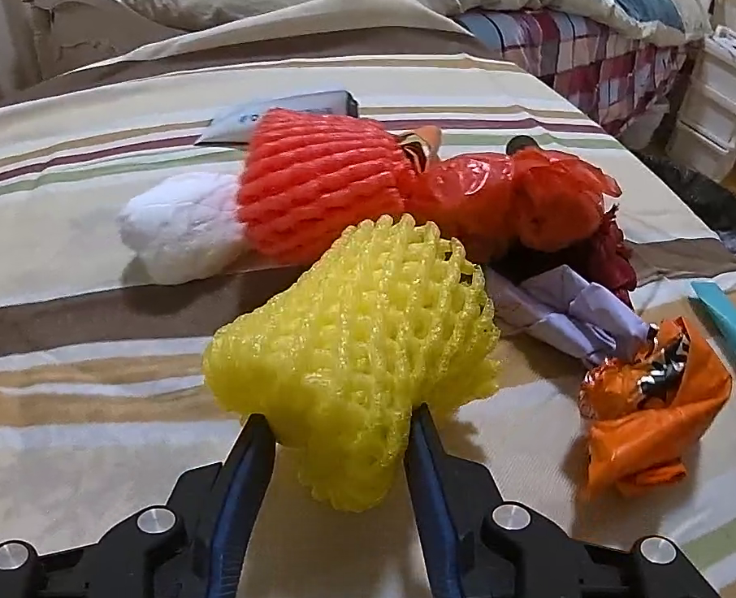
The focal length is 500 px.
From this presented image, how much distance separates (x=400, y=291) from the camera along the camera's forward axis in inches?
4.73

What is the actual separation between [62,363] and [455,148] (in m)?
0.223

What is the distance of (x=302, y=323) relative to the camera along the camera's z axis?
0.366 feet

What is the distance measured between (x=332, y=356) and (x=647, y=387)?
9.0cm

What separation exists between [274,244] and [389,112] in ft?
0.554

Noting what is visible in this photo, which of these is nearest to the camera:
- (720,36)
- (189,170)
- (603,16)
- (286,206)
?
(286,206)

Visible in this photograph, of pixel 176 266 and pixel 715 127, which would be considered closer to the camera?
pixel 176 266

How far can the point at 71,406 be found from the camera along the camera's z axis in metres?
0.143

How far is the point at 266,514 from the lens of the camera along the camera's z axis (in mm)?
127

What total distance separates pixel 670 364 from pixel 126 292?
192mm

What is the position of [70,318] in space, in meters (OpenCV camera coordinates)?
(-0.115, 0.007, 0.169)

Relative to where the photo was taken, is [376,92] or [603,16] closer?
[376,92]

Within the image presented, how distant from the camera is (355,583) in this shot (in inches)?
4.55

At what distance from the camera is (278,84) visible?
0.319 metres

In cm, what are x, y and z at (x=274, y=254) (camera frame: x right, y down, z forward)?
(-3.2, -1.5, 16.8)

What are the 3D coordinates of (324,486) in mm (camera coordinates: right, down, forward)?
(-9, 42, 106)

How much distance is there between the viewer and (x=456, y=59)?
14.71 inches

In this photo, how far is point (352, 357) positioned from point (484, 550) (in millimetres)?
50

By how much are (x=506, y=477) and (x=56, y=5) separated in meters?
1.344

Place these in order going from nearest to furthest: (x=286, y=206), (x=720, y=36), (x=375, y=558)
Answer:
(x=375, y=558) < (x=286, y=206) < (x=720, y=36)

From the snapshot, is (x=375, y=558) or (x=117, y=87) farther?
(x=117, y=87)

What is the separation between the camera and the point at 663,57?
121.5cm

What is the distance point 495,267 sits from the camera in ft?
0.587
